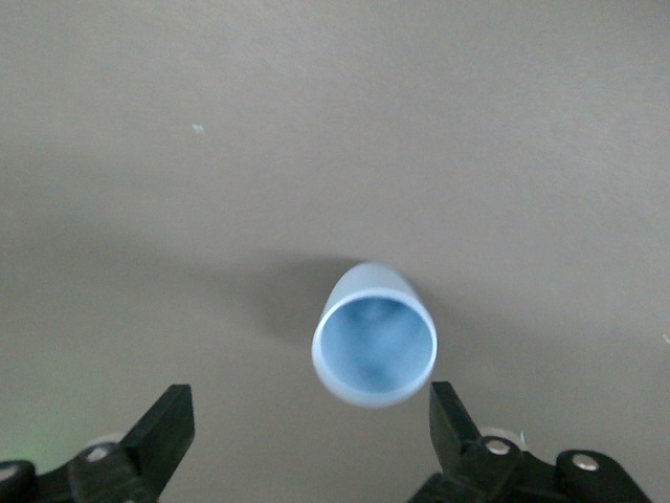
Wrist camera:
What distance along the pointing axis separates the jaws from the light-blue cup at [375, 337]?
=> 171mm
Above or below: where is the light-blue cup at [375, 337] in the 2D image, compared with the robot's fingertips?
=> above
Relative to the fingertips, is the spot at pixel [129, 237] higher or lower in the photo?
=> higher
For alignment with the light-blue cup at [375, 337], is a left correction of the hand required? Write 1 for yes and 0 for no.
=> 0
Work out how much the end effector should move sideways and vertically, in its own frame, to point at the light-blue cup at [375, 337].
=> 41mm right and 21mm down
